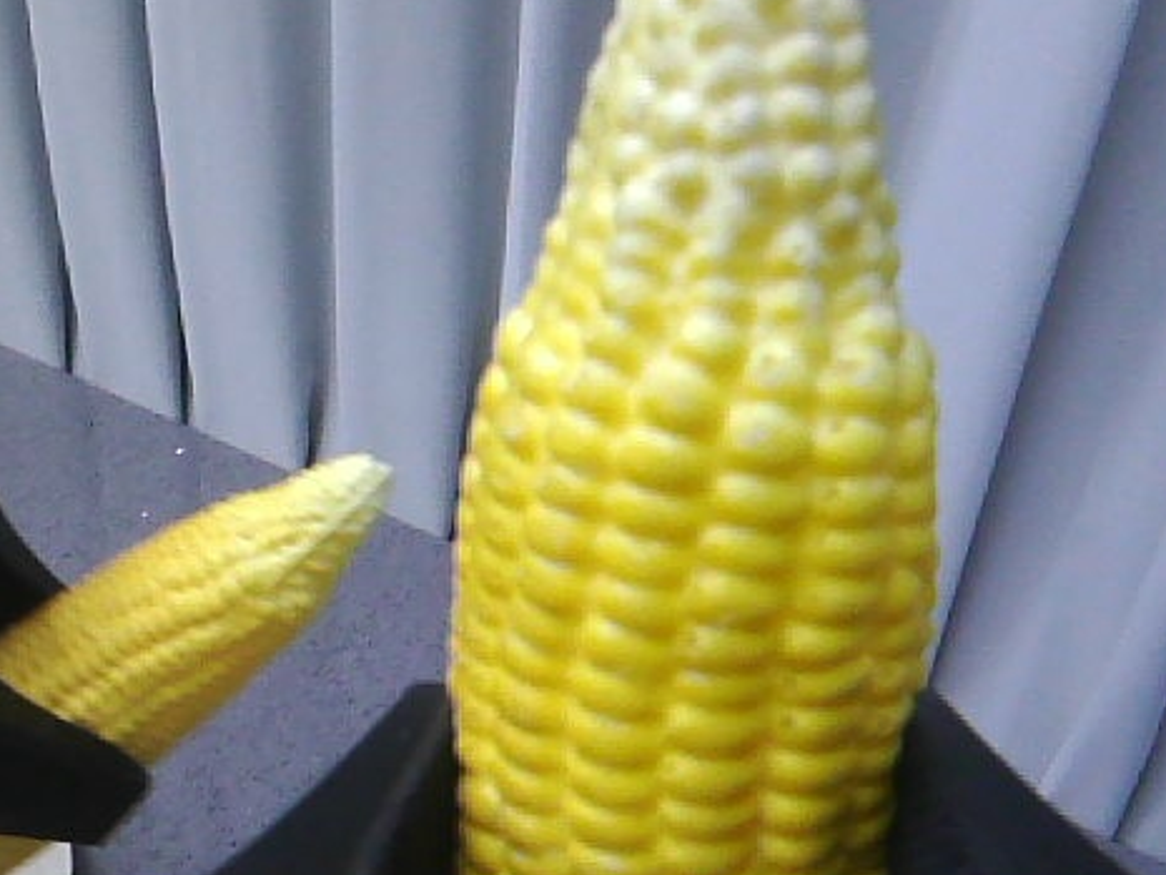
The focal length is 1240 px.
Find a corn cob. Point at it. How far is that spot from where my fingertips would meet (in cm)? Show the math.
Where the fingertips would meet: at (685, 768), depth ≈ 12.0 cm
Corn cob: at (695, 545), depth ≈ 9.0 cm
Ahead = object depth − fingertip depth = 9.0 − 12.0 = -3.0 cm
Right of the fingertips ≈ 0.1 cm
Down from the fingertips ≈ -2.4 cm
Total distance = √(ahead² + right² + down²) = √((-3.0)² + 0.1² + (-2.4)²) = 3.8 cm
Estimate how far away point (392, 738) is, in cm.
10.5
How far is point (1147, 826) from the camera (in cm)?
67.7
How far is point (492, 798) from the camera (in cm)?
10.2
